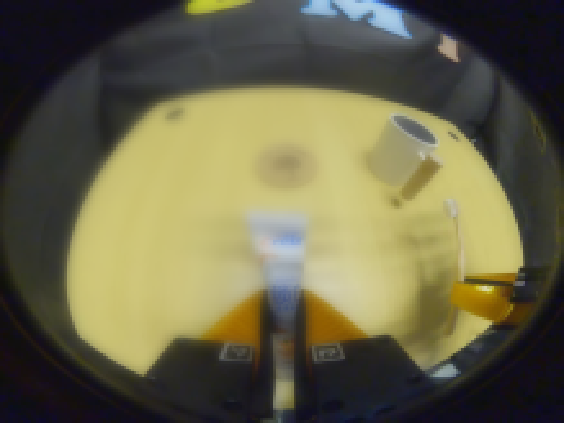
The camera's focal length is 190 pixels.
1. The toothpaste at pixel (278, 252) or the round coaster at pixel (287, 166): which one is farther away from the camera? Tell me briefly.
The round coaster, I'd say.
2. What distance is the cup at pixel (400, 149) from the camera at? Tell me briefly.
Around 20.2cm.
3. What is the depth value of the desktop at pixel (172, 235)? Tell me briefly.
Somewhere near 20.5cm.
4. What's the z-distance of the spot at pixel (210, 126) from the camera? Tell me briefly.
Somewhere near 32.6cm.
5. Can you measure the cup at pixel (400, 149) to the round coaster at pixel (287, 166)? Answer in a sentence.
That's roughly 16.2cm.
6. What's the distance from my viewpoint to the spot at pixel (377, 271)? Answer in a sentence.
I'd say 18.8cm.
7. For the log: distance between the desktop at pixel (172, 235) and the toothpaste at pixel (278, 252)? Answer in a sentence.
That's roughly 16.2cm.
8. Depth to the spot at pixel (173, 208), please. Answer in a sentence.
Its depth is about 22.4cm.
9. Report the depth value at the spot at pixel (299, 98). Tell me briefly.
40.9cm, roughly.
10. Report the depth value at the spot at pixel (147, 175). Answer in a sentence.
It's 25.7cm away.
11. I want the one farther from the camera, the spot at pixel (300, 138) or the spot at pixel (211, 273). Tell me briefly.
The spot at pixel (300, 138), I'd say.
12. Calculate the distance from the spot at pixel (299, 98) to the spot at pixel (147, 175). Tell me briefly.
About 41.0cm.
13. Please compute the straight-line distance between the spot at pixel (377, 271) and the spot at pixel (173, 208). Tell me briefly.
About 27.3cm.
